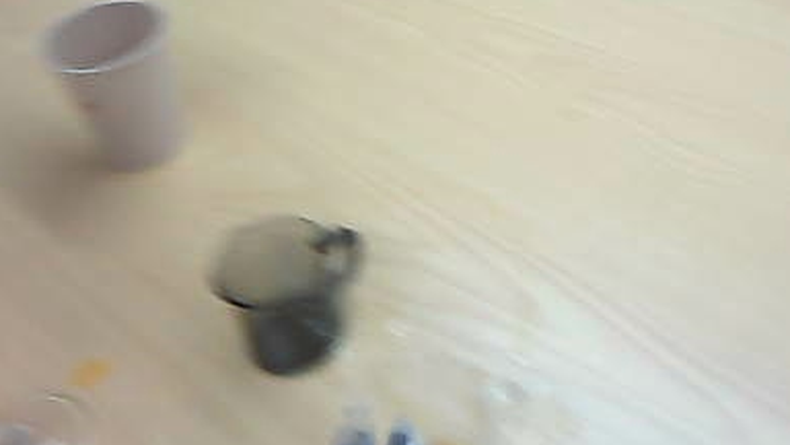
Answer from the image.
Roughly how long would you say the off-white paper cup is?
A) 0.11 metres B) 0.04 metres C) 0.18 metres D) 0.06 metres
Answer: A
